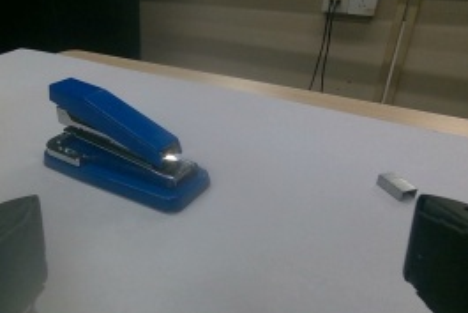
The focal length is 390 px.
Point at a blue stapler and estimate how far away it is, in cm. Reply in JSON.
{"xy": [113, 151], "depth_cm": 27.5}
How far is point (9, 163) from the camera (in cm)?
30.9
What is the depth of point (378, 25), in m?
1.27
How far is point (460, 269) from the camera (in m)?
0.07
